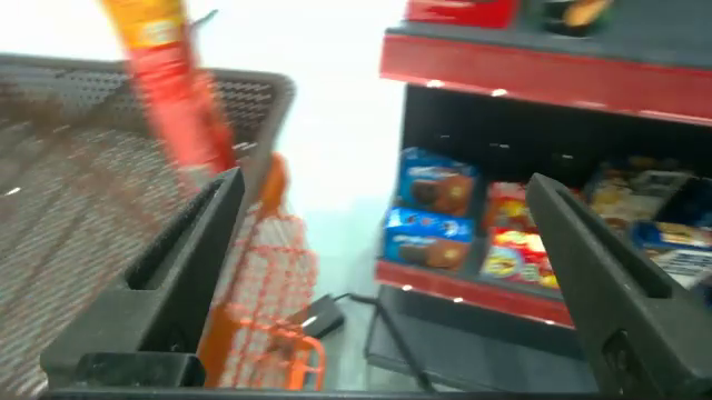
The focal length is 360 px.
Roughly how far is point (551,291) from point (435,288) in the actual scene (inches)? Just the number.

7.0

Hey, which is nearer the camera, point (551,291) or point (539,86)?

point (539,86)

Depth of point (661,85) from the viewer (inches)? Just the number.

12.5

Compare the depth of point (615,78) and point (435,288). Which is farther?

point (435,288)

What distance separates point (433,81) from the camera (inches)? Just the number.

13.9

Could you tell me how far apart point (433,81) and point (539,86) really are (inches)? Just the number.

3.8

